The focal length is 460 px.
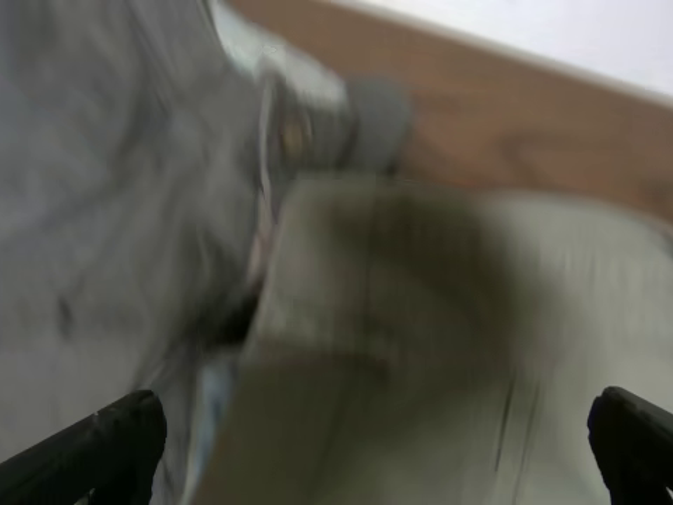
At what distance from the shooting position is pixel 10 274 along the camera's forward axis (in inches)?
8.05

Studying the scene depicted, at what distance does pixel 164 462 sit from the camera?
182 millimetres

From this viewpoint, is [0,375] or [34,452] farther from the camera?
[0,375]

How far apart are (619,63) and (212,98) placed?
0.30 m

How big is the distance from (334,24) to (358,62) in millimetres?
42

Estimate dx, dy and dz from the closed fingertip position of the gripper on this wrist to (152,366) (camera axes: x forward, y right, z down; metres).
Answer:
(0.079, -0.076, 0.008)

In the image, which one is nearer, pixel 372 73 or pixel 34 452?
pixel 34 452

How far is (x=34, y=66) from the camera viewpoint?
0.22 meters

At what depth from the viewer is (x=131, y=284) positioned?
7.70 inches

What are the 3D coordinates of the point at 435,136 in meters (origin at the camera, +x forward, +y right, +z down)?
(0.307, 0.068, -0.079)

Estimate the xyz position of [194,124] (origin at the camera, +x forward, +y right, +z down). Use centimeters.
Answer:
(25.7, -7.7, -7.0)

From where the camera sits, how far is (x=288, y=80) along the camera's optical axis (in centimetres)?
25.3

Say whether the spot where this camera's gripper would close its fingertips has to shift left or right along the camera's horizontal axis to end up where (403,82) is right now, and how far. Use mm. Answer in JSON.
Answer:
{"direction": "right", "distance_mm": 41}

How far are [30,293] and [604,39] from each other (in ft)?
1.28

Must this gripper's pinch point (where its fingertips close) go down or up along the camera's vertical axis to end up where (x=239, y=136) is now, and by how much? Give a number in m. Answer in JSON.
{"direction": "up", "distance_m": 0.088}

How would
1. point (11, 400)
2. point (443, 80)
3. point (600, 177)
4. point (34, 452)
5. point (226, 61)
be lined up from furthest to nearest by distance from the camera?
point (443, 80) > point (600, 177) > point (226, 61) > point (11, 400) > point (34, 452)

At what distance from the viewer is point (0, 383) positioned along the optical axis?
174 millimetres

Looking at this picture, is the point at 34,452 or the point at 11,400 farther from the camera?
the point at 11,400

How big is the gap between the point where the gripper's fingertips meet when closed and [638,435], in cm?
4.9

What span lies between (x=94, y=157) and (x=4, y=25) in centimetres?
6.7

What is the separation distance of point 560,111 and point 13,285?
352 millimetres

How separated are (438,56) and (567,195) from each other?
0.474 ft

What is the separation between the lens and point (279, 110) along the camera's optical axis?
0.714ft

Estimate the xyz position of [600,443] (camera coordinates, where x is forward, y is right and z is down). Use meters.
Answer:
(0.088, 0.054, 0.039)

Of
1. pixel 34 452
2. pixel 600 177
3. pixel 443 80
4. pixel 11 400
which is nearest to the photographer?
pixel 34 452

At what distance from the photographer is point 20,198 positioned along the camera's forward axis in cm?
21.4

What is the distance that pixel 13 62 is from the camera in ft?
0.72
